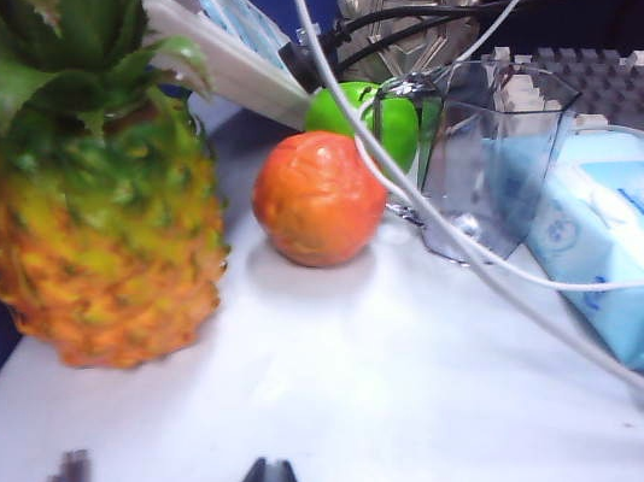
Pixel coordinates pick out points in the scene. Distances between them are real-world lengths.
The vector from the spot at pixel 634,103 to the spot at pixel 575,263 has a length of 20.1 cm.
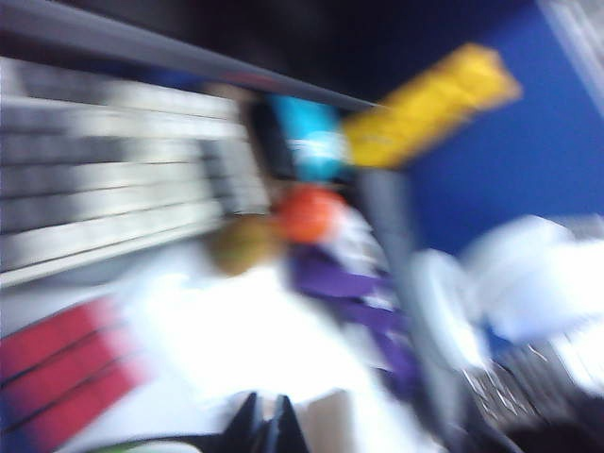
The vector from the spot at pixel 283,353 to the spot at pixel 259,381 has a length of 4.8 cm.
